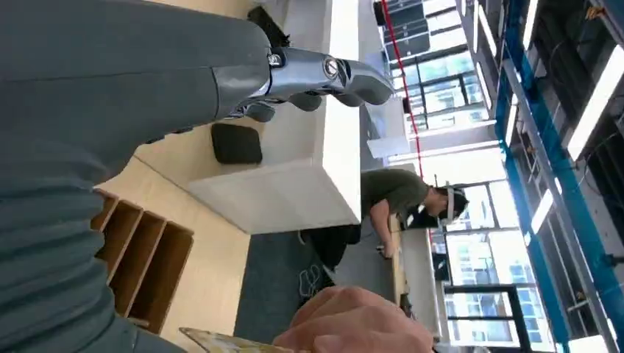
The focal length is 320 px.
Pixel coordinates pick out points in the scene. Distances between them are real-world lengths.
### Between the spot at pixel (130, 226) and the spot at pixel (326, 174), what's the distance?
That's roughly 10.6 inches.

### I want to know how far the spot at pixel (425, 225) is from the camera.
Depth: 100.6 inches.

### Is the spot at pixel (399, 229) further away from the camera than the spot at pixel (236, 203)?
yes

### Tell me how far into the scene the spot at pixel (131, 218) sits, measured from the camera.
About 12.2 inches from the camera.

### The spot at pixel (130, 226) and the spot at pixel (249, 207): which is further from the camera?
I think the spot at pixel (249, 207).

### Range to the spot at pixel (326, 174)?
Maybe 19.0 inches.

